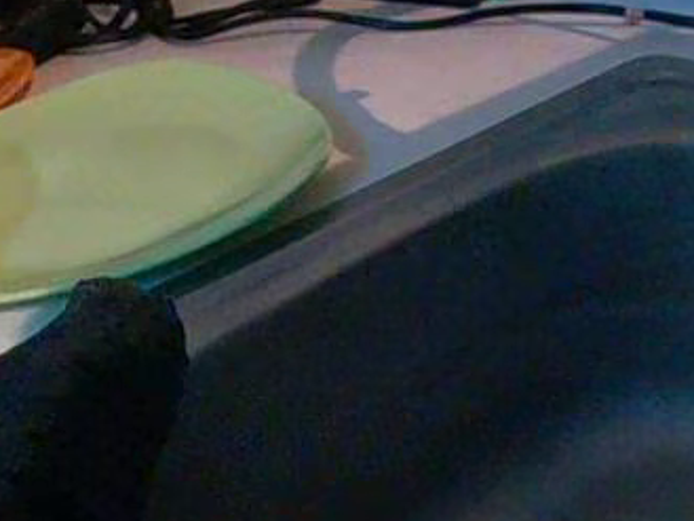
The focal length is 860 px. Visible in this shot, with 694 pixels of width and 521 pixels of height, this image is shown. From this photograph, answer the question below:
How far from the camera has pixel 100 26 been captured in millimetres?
621

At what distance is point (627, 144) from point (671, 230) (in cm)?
4.6

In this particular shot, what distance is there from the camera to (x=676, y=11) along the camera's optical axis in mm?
468

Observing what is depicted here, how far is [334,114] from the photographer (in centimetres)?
44.6

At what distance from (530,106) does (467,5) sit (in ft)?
0.542

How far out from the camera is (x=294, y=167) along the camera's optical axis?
0.370 m

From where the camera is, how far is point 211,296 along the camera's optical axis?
0.319 m

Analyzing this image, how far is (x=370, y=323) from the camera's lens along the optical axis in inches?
13.56

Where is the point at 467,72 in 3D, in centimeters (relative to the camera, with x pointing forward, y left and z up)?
(46.6, -6.8, 10.5)

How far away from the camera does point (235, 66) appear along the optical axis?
53.2 centimetres

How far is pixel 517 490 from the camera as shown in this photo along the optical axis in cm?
41.1

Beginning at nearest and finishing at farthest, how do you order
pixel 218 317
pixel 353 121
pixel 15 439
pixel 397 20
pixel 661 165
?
pixel 15 439
pixel 218 317
pixel 661 165
pixel 353 121
pixel 397 20

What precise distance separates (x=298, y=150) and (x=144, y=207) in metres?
0.073

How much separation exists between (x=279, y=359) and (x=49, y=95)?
259 millimetres

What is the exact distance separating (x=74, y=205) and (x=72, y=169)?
43mm

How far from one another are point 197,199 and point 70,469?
305 mm

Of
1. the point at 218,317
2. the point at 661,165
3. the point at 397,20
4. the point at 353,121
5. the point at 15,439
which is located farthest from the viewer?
the point at 397,20

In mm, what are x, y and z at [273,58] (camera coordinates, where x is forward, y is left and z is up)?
(536, 46, 129)

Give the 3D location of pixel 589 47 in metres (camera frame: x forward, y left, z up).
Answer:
(0.462, -0.137, 0.120)

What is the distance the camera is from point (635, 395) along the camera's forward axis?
1.364 feet

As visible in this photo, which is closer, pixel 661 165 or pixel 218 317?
pixel 218 317

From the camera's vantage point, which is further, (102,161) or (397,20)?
(397,20)

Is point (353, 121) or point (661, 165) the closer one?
point (661, 165)
